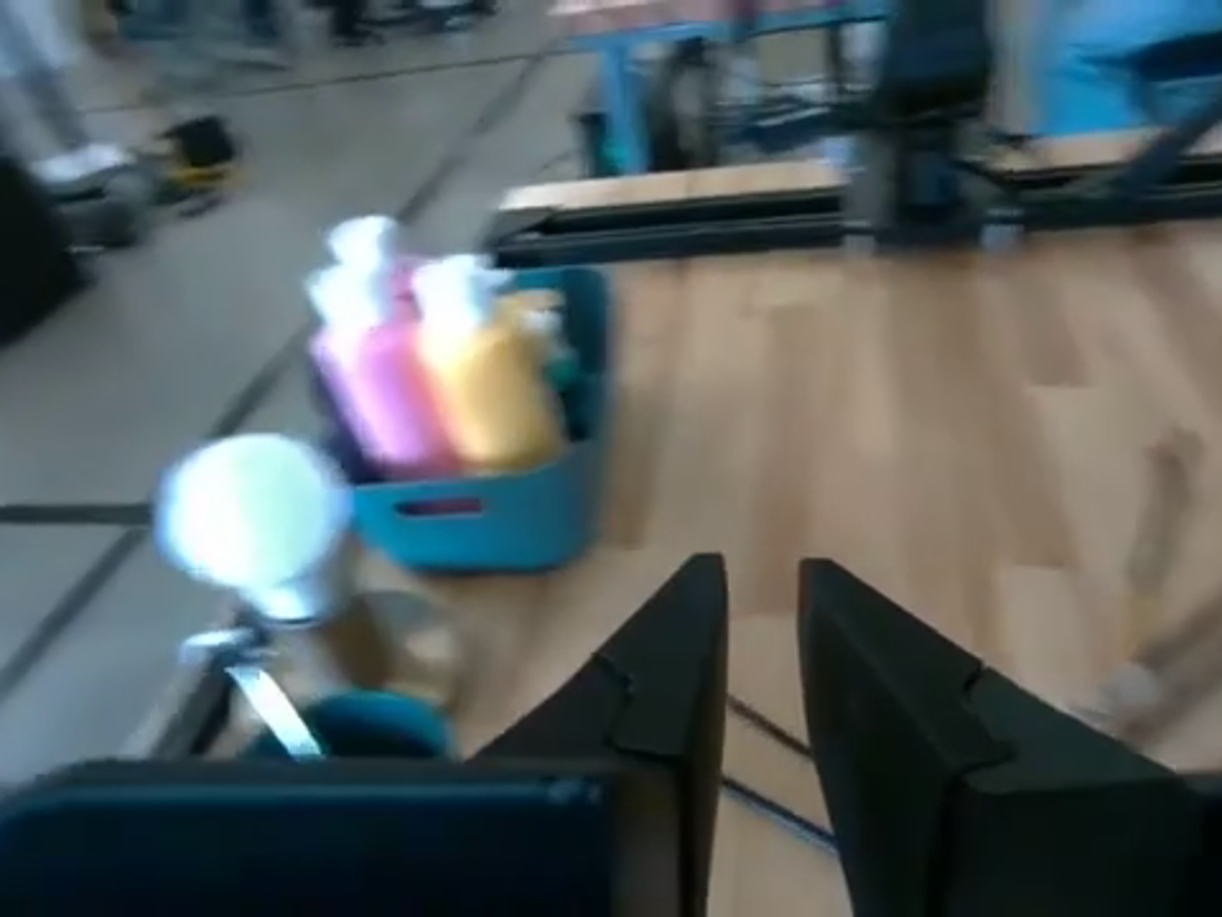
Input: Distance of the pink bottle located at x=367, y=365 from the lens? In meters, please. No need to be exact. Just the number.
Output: 0.38
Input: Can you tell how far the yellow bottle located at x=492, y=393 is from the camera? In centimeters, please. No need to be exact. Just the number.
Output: 38
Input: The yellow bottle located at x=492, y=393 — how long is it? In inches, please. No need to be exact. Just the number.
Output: 4
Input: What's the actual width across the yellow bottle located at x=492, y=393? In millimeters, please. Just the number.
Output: 49
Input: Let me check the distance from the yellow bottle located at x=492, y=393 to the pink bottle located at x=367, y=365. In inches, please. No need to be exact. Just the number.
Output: 2
